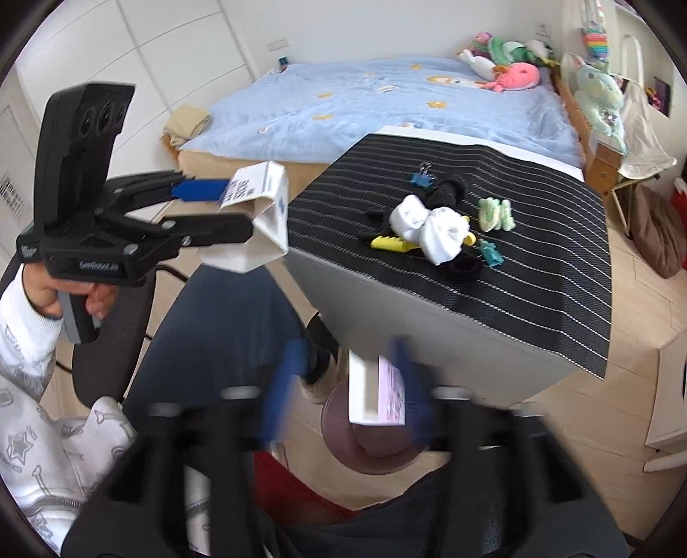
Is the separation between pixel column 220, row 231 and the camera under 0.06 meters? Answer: no
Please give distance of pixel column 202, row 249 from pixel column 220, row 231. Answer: 0.025 meters
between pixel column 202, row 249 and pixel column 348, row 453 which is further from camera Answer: pixel column 348, row 453
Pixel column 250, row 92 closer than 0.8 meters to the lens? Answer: no
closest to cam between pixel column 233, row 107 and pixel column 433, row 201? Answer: pixel column 433, row 201
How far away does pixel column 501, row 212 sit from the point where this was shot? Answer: 0.230 meters
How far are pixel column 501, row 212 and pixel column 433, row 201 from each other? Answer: 0.074 meters
